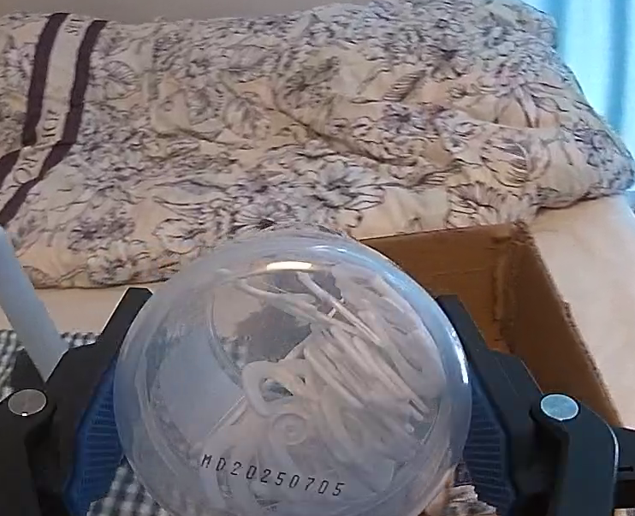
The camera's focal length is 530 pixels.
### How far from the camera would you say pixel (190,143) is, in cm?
89.7 centimeters

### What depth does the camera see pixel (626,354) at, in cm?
47.8 centimeters

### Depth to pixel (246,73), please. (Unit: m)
0.919 meters

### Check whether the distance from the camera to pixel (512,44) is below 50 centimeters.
no

